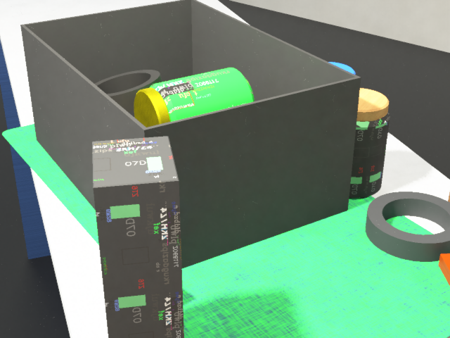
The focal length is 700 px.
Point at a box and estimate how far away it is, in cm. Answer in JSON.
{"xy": [139, 236], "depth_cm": 51.9}
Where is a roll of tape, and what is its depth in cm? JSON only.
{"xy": [406, 241], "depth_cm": 74.9}
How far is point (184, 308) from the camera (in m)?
0.688
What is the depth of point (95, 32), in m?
0.989
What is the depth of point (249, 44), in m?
0.939
